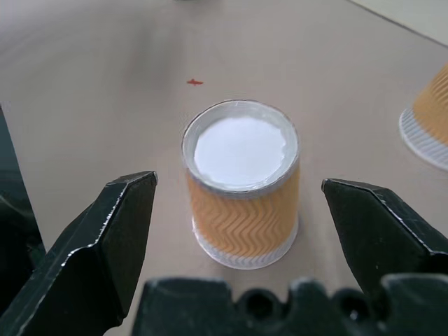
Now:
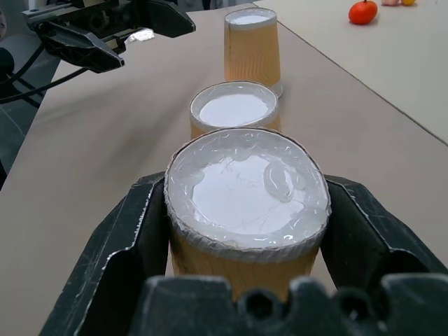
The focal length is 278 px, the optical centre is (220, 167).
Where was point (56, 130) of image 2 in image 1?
[11, 48]
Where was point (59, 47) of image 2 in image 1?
out of view
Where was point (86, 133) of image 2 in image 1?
[46, 43]
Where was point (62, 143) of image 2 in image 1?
[27, 55]
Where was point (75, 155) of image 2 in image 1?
[48, 60]
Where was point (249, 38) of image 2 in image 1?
out of view
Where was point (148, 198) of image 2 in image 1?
on the gripper
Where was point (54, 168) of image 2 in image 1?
[34, 73]
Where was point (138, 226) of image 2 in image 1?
on the gripper
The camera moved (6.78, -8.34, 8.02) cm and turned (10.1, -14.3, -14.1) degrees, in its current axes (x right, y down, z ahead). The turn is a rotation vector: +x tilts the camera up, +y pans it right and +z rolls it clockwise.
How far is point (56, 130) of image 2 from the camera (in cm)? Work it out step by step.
Same point in image 1: (11, 48)
Lens distortion: small
Without the rotation = (11, 48) rotated by (-10.1, 14.3, 14.1) degrees = (135, 82)
Shift in x = 135 - 56 = 79 px
Pixels from centre = 135 - 220 = -85 px
Depth = (focal length * move right - pixels from centre * move ahead) / shift = (278 * 6.78 - (-85) * 8.02) / 79 = (1884.84 - (-681.7)) / 79 = 2566.54 / 79 = 32.5 cm
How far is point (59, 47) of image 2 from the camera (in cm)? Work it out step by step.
Same point in image 1: out of view, so can't triangulate
Depth by eye ~ 17.9 cm
